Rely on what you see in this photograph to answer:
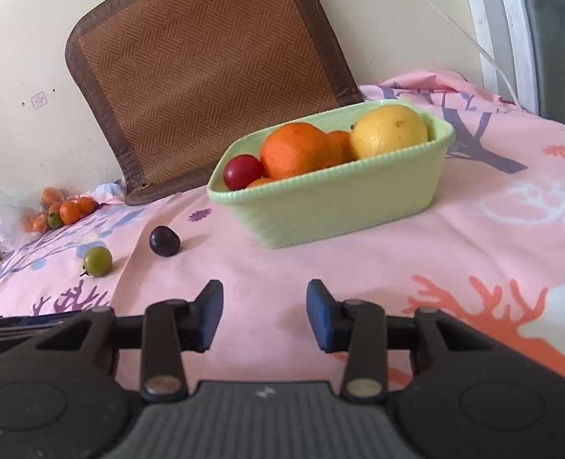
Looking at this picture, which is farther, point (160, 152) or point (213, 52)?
point (160, 152)

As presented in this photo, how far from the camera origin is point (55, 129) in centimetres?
47.9

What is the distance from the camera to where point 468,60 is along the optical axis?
0.46 meters

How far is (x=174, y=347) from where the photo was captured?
0.07 meters

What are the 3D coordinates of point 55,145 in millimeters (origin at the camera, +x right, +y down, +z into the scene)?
(-401, -145, 493)

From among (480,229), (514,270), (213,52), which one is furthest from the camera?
(213,52)

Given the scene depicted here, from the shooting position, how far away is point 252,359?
0.16 m

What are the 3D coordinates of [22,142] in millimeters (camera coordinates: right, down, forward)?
(-482, -155, 481)

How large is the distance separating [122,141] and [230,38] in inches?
9.29

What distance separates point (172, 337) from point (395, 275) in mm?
137

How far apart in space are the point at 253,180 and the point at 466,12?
497mm

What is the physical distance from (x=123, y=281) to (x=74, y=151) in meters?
0.39

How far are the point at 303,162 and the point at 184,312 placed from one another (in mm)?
154

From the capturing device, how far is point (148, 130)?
1.588 ft

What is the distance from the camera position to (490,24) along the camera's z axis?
0.39m

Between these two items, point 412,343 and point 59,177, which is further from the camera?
point 59,177

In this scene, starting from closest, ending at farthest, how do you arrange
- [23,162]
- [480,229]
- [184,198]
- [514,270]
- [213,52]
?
[514,270] → [480,229] → [184,198] → [213,52] → [23,162]

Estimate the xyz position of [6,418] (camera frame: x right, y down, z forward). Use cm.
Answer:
(-4.6, 3.4, 3.7)

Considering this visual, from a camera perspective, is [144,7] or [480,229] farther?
[144,7]

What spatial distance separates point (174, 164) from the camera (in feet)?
1.65

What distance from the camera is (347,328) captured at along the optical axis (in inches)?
3.70

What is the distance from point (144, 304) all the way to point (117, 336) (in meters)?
0.15

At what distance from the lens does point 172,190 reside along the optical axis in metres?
0.44
